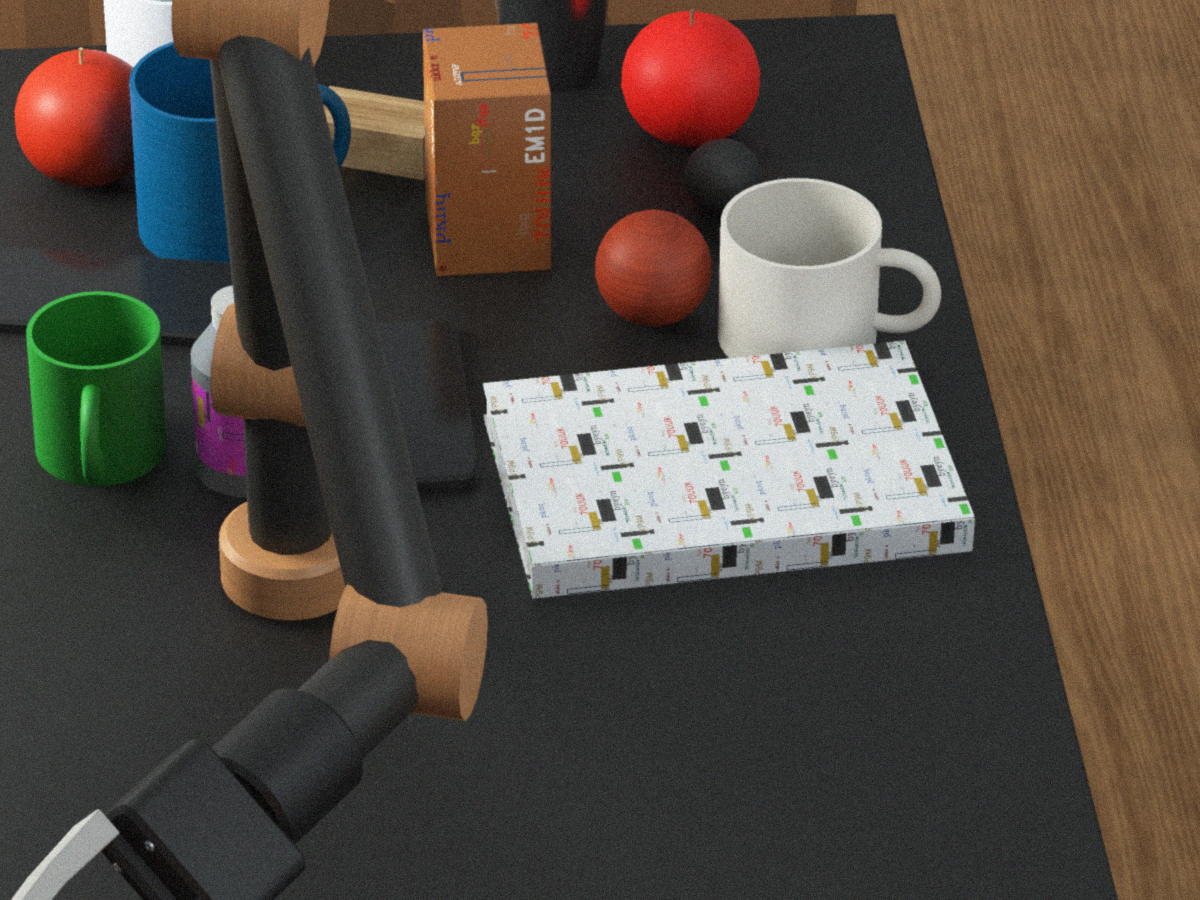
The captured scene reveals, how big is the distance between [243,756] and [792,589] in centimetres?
47.4

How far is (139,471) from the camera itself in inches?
104.58

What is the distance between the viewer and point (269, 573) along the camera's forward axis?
8.329 feet

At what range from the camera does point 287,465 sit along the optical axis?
251.2 cm

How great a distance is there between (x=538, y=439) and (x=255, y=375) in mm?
229

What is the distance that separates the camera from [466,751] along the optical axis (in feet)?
8.12

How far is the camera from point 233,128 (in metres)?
2.36

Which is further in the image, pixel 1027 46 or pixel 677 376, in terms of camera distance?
pixel 1027 46

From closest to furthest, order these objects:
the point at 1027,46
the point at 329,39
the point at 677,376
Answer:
the point at 677,376, the point at 329,39, the point at 1027,46

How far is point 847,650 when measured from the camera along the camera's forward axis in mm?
2543

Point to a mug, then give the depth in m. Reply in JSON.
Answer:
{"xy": [808, 271], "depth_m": 2.687}

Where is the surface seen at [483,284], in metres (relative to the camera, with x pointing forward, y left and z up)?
(2.807, 0.068, 0.096)

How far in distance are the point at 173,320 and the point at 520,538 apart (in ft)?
0.91

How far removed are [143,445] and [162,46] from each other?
0.29 metres

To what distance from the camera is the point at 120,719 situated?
98.20 inches

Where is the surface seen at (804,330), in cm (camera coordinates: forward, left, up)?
(271.1, -11.5, 6.7)

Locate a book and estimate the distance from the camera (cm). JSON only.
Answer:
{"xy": [724, 469], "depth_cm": 263.0}

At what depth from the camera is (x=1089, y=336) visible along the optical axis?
3827 millimetres

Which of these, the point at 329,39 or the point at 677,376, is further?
the point at 329,39
